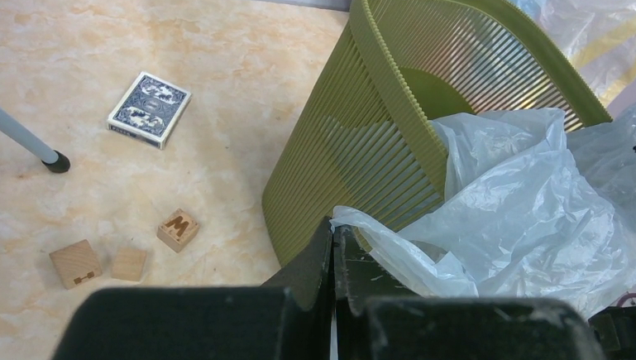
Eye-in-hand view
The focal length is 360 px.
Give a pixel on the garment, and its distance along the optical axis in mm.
Not visible
How far do you reckon point <12, 89> is from point <97, 170>? Answer in mm.
130mm
Find the card deck and give the pixel.
<148, 109>
